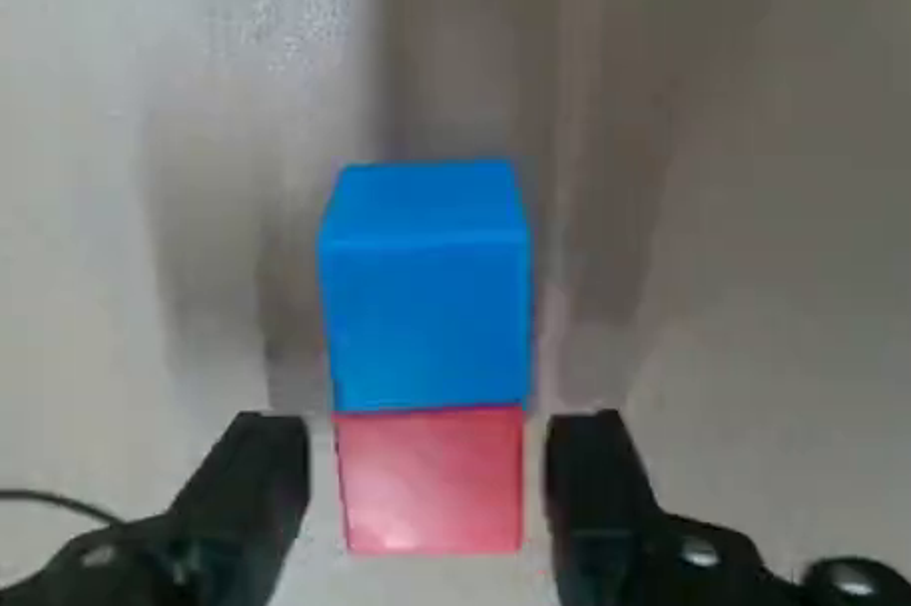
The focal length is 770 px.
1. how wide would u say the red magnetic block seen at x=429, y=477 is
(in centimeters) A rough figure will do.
About 3 centimeters
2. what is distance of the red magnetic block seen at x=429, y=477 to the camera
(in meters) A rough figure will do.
About 0.14 meters
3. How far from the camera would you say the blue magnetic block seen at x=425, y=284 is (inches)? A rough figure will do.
About 5 inches
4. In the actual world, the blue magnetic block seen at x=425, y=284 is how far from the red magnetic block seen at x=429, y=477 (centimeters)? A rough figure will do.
About 4 centimeters
